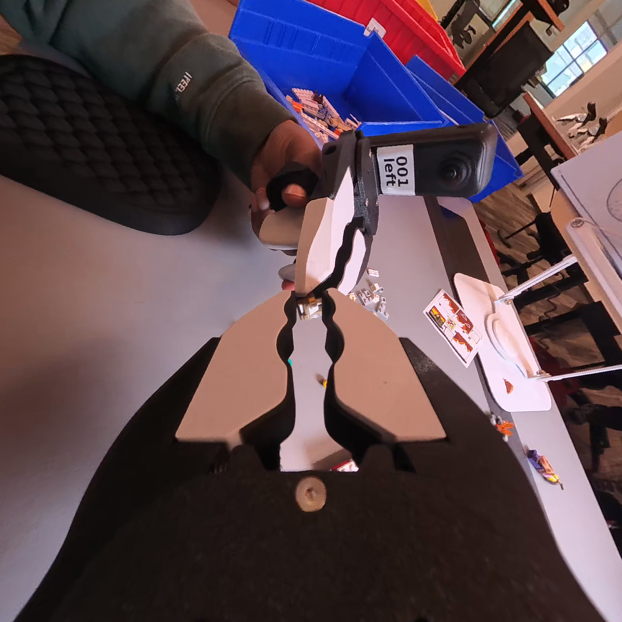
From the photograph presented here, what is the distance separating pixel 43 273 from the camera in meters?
0.176

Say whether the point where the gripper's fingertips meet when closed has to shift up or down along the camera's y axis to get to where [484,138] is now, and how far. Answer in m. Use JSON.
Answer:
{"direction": "up", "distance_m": 0.101}

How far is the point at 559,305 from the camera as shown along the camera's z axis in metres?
2.740

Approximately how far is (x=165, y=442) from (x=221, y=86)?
11.26 inches

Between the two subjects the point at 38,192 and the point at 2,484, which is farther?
the point at 38,192

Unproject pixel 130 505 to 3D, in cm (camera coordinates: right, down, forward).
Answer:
(-3.5, 3.8, 5.1)

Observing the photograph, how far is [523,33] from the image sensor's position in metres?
2.608

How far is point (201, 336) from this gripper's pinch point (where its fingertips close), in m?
0.112

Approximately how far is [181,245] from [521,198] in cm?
533.5

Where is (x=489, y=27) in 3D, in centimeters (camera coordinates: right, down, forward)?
(337.5, -535.2, 493.0)

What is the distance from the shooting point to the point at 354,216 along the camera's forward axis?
201 mm

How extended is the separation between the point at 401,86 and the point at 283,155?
1.368ft

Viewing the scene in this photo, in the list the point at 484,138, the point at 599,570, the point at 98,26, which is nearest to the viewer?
the point at 484,138

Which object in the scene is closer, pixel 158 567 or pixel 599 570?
pixel 158 567

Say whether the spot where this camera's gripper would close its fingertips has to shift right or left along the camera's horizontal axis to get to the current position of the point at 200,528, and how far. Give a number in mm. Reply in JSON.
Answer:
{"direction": "left", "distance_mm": 19}

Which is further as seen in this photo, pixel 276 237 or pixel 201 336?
pixel 201 336

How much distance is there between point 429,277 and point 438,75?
49.7 cm

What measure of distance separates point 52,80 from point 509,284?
2904 mm

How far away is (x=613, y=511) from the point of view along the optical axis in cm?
126.5

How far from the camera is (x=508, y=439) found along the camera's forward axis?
1.117 feet

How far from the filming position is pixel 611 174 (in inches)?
12.31

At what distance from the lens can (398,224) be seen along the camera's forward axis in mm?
430

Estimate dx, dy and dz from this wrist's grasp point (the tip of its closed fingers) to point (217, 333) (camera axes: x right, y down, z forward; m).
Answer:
(-0.077, 0.027, 0.071)

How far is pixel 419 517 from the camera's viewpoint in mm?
47

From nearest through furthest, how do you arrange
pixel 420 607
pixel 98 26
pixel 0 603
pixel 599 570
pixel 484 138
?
pixel 420 607, pixel 0 603, pixel 484 138, pixel 98 26, pixel 599 570

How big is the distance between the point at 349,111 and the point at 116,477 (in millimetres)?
632

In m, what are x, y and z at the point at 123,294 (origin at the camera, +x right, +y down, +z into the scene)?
(-0.139, -0.012, 0.194)
